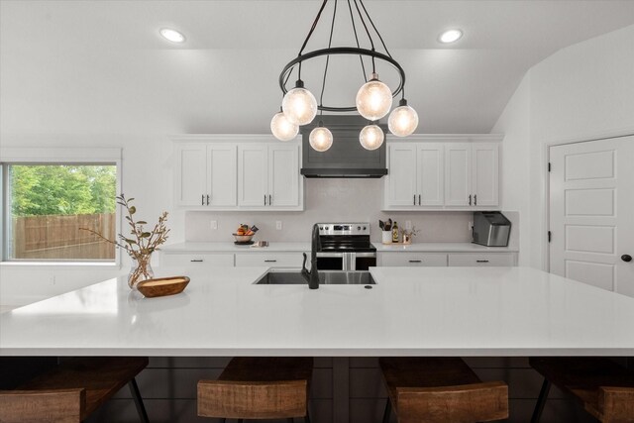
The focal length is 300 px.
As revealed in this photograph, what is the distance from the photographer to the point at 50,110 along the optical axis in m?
3.61

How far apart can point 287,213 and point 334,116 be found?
53.2 inches

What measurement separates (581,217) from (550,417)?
210 centimetres

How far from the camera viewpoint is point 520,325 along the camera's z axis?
1143 mm

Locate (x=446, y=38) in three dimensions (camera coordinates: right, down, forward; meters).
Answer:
(1.16, -1.56, 2.71)

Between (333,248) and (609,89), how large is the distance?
9.63 feet

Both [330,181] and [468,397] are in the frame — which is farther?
[330,181]

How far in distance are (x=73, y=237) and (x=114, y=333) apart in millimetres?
3957

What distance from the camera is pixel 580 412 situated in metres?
1.53

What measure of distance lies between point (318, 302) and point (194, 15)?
2445 millimetres

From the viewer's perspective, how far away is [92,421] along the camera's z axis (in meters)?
1.55

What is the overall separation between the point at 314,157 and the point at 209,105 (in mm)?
1404

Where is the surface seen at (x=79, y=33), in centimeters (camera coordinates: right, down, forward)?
(-213, -160, 270)

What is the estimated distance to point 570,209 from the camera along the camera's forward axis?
292cm

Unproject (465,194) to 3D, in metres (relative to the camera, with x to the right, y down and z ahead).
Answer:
(1.78, -0.20, 3.62)

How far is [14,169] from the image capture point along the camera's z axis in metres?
4.07

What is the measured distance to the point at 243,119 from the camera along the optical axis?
3.74 m

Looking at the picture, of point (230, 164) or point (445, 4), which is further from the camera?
point (230, 164)

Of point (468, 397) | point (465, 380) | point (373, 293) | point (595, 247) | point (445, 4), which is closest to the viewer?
point (468, 397)

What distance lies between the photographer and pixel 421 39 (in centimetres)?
271

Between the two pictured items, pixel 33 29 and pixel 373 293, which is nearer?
pixel 373 293

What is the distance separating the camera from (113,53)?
300 centimetres

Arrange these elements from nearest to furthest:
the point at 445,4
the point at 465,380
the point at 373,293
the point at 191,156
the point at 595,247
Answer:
the point at 465,380
the point at 373,293
the point at 445,4
the point at 595,247
the point at 191,156
